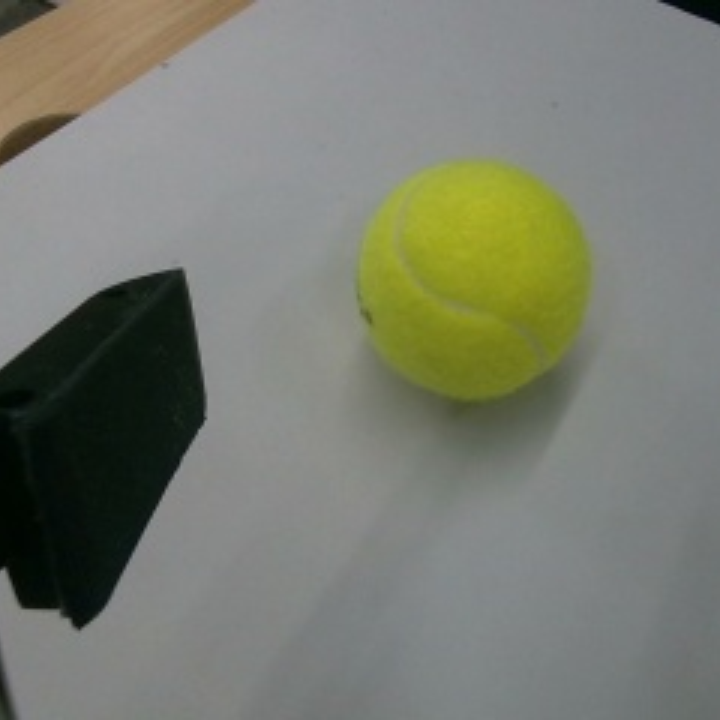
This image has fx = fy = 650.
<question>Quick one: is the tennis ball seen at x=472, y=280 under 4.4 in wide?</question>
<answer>yes</answer>
